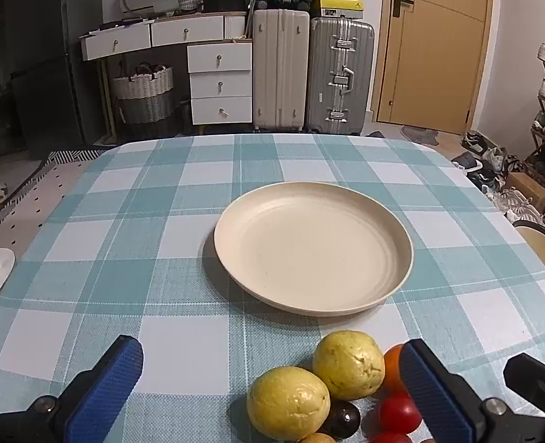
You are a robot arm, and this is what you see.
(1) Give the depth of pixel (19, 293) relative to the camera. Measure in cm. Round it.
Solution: The depth is 28 centimeters.
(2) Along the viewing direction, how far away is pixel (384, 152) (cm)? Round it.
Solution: I'd estimate 60 centimeters.
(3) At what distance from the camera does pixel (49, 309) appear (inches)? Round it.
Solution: Pixel (49, 309) sits about 10 inches away.
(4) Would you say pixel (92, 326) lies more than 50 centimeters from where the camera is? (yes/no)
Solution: No
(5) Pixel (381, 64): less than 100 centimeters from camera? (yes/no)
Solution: No
